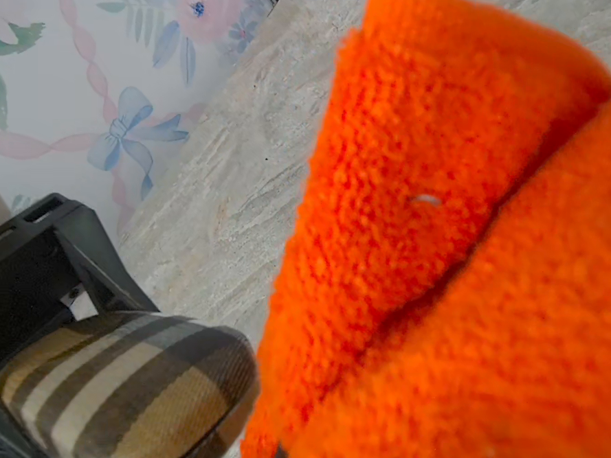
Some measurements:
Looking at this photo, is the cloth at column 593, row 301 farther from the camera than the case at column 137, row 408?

Nope.

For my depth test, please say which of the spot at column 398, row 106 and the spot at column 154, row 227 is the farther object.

The spot at column 154, row 227.

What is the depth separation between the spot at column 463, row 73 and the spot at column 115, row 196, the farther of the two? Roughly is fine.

77 cm.

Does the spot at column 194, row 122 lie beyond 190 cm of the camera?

Nope.

